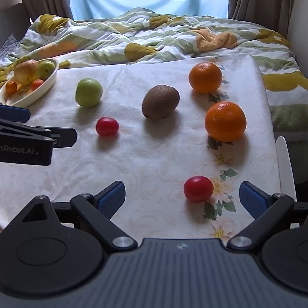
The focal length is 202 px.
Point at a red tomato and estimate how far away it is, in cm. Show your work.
Position in the image: (107, 126)
Edges: (107, 117), (107, 137)
Apparent size = 137 − 117 = 20 px
True size ≈ 2.9 cm
Distance = focal length × true size ÷ apparent size = 202 × 2.9 ÷ 20 = 29.3 cm
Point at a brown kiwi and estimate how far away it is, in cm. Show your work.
Position in the image: (160, 101)
Edges: (154, 120), (166, 85)
Apparent size = √((166 − 154)² + (120 − 85)²) = 37 px
True size ≈ 5.5 cm
Distance = focal length × true size ÷ apparent size = 202 × 5.5 ÷ 37 = 30.0 cm
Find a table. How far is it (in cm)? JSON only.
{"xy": [151, 159], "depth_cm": 25.9}
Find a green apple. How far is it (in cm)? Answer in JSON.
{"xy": [88, 92], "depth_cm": 30.7}
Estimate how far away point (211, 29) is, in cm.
98.4
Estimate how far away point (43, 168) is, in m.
0.25
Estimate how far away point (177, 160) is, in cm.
25.8
